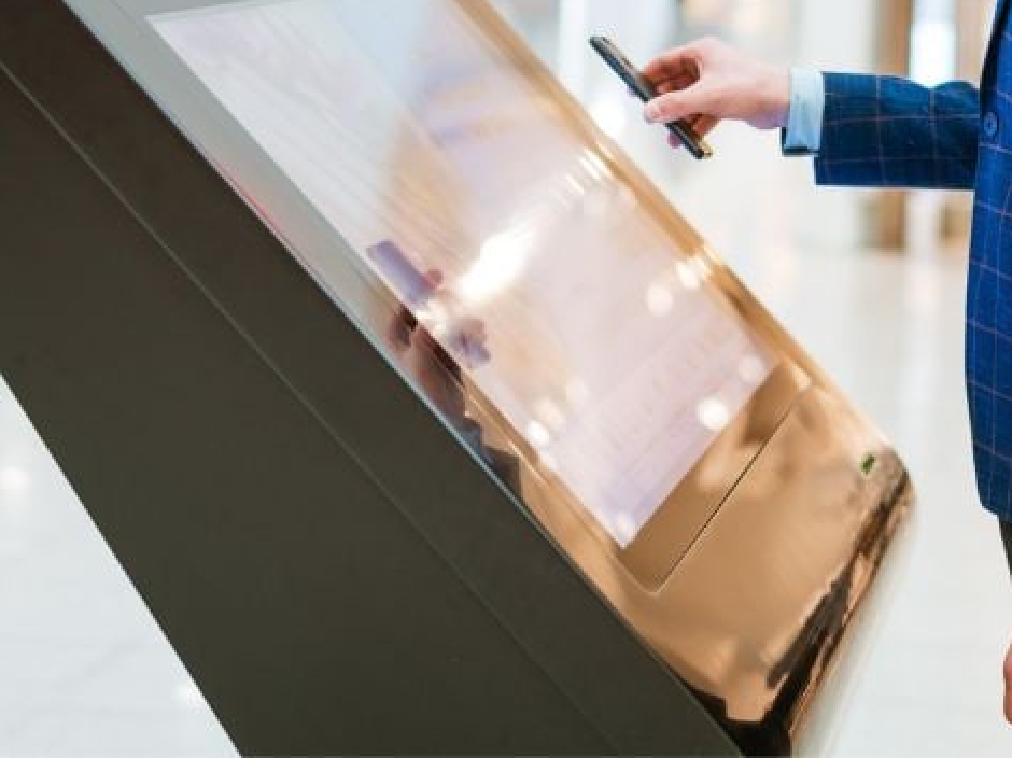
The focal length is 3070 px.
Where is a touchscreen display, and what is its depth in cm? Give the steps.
Location: (492, 229)
Endpoints: (263, 1), (707, 444)
Span in pixels = sqrt((707 - 263)**2 + (444 - 1)**2) = 627 px
Physical span ~ 46.7 cm
Depth = focal length * physical span / span in pixels = 3070 * 46.7 / 627 = 228.7 cm
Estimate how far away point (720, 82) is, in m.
2.54
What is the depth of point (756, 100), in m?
2.56
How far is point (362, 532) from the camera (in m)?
1.96
